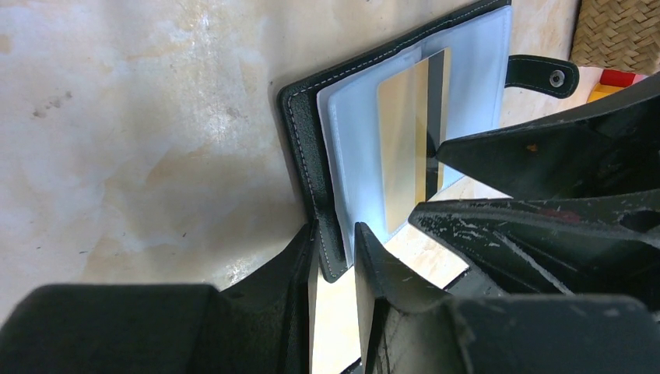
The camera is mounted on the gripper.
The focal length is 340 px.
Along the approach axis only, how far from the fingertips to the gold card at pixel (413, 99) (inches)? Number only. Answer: 2.0
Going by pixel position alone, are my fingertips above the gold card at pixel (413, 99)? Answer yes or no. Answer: No.
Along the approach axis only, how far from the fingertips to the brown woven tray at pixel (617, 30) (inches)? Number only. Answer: 7.1
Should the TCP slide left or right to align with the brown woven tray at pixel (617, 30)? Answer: right
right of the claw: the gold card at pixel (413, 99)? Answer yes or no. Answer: Yes.
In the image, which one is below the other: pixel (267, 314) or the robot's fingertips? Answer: Pixel (267, 314).
